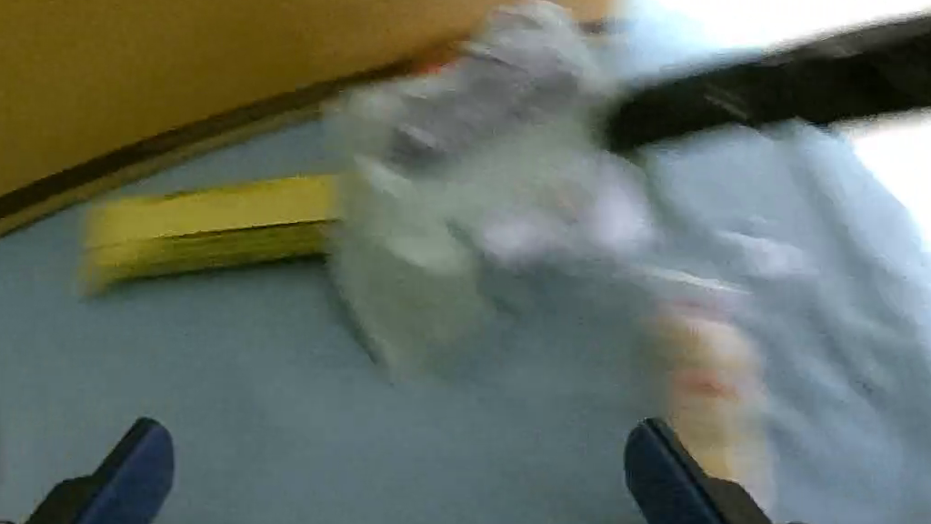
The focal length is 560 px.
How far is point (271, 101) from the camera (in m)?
0.185
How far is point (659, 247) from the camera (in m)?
0.187
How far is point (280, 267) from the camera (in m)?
0.167
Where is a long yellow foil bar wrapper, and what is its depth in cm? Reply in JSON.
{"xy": [263, 220], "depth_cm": 15.3}
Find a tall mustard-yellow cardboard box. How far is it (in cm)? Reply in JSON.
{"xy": [45, 23], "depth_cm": 11.7}
